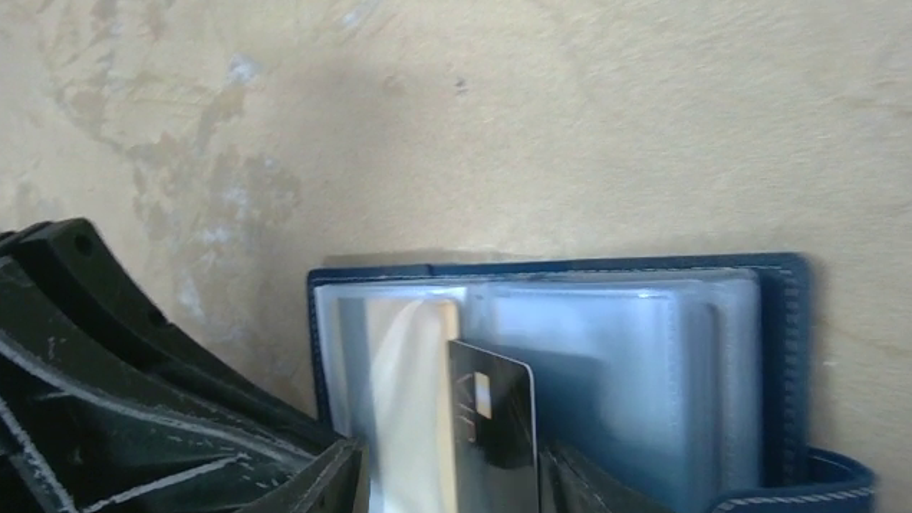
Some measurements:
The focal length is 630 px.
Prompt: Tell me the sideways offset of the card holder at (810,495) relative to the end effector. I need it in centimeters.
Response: right: 7.1 centimetres

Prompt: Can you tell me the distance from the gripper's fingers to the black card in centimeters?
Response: approximately 2.5 centimetres

